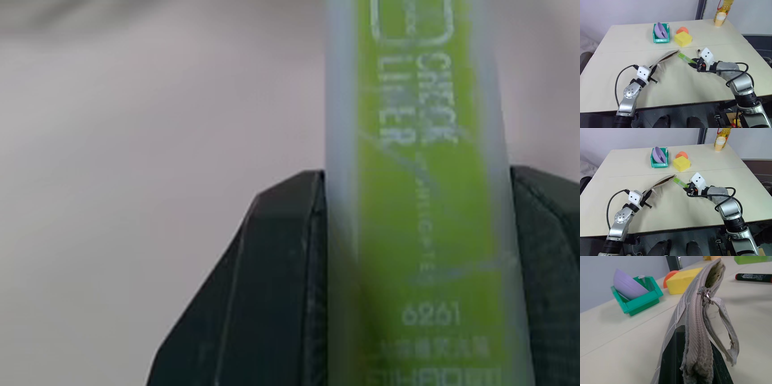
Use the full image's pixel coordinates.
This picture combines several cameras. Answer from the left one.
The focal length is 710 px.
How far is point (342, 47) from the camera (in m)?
0.095
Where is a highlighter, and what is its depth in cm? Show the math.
Pixel: (419, 175)
Opposite edges: (327, 136), (504, 132)
Size in the image = √((504 - 327)² + (136 - 132)²) = 177 px
Actual size ≈ 2.2 cm
Distance = focal length · actual size / size in the image = 710 · 2.2 / 177 = 8.8 cm
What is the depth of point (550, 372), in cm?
7.3
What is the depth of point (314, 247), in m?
0.073
